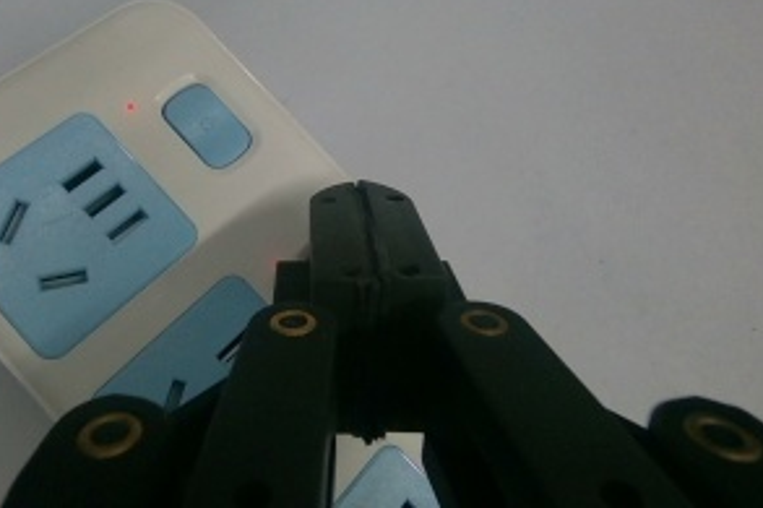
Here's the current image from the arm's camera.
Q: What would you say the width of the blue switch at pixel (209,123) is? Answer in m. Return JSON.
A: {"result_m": 0.011}
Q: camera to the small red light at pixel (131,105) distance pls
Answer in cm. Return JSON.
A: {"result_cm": 11.0}
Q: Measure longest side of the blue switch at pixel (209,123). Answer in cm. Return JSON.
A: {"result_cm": 1.8}
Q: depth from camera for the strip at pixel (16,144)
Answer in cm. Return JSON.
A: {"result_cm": 10.3}
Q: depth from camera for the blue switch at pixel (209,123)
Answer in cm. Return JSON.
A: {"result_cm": 11.3}
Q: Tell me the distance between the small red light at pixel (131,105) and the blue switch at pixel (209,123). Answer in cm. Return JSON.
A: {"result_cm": 1.5}
